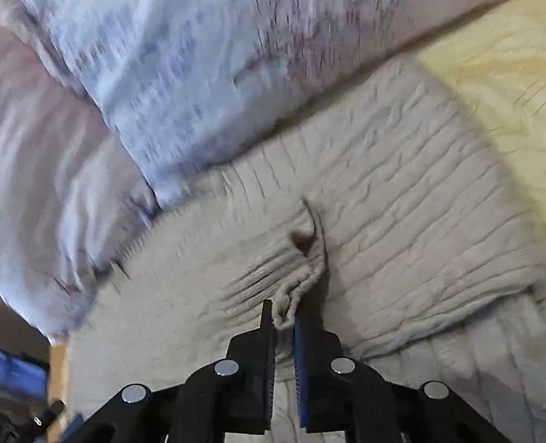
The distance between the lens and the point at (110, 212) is 11.9 in.
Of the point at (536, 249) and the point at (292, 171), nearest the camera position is the point at (536, 249).
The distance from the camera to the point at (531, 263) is 2.7 in.
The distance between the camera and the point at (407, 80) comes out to 5.8 in.
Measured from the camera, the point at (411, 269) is 4.1 in away.
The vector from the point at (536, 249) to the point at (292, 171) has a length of 5.6 in.
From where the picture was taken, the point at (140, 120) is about 9.2 in away.
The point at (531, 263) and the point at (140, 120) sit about 10.8 in from each other.
